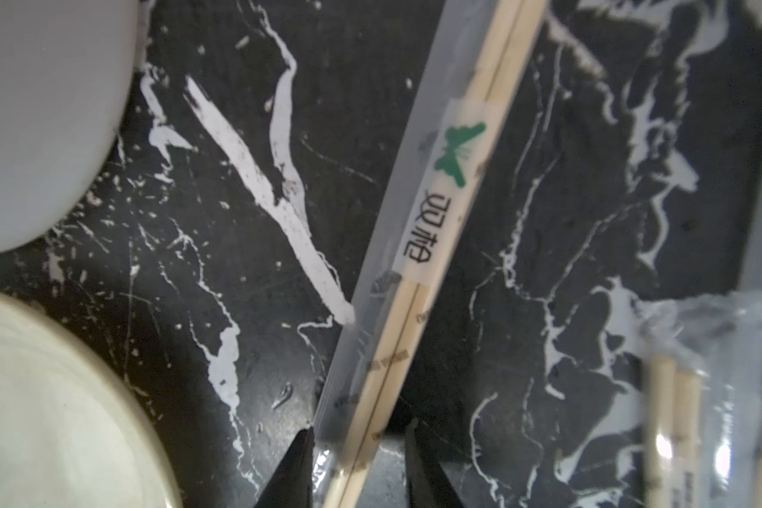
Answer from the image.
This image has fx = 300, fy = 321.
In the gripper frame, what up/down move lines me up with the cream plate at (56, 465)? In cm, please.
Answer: 2.4 down
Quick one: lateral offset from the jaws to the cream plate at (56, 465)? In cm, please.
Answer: 12.0 to the left
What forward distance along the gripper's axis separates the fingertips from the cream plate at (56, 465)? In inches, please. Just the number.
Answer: 0.4
